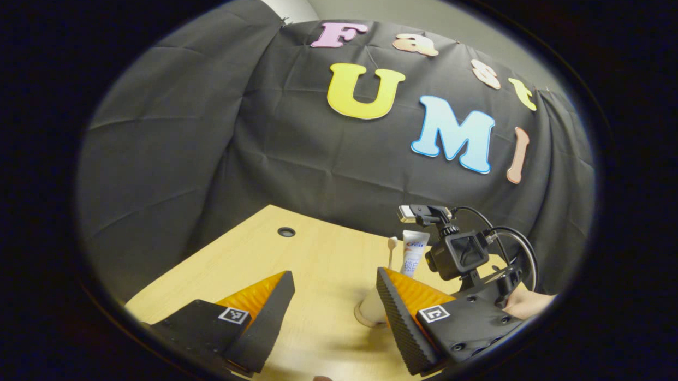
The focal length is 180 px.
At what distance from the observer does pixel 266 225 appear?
511 millimetres

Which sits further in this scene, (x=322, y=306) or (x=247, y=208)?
(x=247, y=208)

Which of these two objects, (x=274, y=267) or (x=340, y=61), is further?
(x=340, y=61)

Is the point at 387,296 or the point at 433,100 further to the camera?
the point at 433,100

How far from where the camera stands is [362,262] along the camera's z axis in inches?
17.96

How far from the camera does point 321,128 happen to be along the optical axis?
2.520ft

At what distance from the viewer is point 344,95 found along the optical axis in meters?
0.729

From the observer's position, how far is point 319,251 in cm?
46.7

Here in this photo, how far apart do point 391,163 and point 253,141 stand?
699 mm

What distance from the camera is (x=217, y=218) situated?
80.8 centimetres

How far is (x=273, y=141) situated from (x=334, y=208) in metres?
0.481

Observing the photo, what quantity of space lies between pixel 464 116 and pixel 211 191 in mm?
1377

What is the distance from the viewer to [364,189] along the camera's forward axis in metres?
0.788

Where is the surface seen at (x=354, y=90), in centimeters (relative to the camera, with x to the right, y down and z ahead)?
(7.9, -56.0, 72.2)

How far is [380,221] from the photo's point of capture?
2.601 feet

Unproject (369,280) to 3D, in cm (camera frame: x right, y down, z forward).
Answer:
(8.0, 26.1, 38.3)

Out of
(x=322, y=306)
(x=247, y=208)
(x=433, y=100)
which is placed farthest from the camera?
(x=247, y=208)

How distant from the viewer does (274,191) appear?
0.818m

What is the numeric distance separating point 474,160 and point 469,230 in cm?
40.9

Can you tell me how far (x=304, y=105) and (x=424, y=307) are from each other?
909 millimetres

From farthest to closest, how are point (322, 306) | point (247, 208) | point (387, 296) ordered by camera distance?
1. point (247, 208)
2. point (322, 306)
3. point (387, 296)

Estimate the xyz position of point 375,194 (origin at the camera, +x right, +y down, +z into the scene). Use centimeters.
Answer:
(16.7, 1.9, 78.4)

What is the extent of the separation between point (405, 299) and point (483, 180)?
0.897 metres
